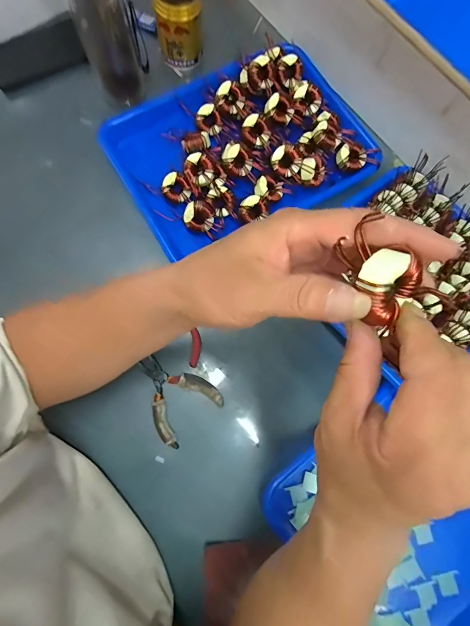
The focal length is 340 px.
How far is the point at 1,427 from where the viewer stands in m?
0.28

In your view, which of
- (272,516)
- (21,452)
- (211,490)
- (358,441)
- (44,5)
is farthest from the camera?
(44,5)

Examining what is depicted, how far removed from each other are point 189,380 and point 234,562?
0.679ft

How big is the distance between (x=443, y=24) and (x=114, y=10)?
520mm

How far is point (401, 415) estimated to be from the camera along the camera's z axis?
5.94 inches

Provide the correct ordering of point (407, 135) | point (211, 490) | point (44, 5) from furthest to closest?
point (44, 5) → point (407, 135) → point (211, 490)

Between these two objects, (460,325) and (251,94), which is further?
(251,94)

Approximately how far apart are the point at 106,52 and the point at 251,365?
0.46 meters

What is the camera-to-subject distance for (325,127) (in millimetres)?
458

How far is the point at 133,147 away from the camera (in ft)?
1.62

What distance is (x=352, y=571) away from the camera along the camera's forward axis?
0.711 feet

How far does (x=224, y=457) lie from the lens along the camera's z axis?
1.421ft

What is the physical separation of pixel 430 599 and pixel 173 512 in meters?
0.30

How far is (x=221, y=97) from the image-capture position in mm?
466

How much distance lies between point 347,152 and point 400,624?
1.845 feet

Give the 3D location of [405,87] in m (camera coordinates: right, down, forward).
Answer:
(0.220, -0.292, 0.441)

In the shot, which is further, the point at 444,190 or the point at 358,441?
the point at 444,190

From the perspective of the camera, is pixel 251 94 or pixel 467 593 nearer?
pixel 467 593

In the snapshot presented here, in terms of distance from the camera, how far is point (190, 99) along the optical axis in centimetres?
50.4

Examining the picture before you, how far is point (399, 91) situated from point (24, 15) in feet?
1.85

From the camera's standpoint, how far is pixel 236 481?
421 mm

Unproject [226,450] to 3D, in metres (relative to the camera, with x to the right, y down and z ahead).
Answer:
(-0.011, 0.176, 0.436)

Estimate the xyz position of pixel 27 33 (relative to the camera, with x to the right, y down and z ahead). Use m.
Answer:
(-0.326, -0.440, 0.537)
